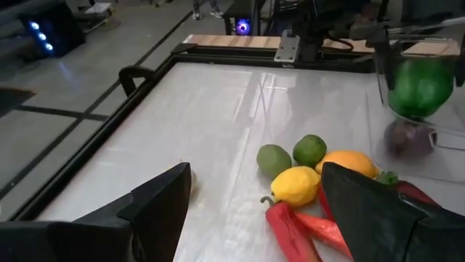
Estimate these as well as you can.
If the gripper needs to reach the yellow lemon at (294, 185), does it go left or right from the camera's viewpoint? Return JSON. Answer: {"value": "right"}
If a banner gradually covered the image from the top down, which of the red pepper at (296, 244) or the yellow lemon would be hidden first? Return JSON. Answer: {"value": "the yellow lemon"}
